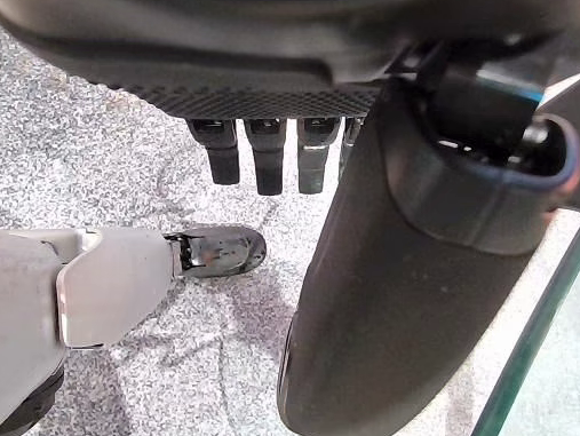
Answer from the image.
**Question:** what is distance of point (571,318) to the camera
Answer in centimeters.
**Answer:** About 57.6 centimeters.

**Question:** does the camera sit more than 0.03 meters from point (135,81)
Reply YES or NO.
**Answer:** YES.

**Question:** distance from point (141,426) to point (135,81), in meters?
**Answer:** The distance is about 0.512 meters.

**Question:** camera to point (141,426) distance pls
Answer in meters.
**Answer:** Estimated at 0.448 meters.

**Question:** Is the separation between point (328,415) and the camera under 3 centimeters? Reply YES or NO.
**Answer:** NO.

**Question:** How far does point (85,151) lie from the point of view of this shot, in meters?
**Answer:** I'd say 0.465 meters.

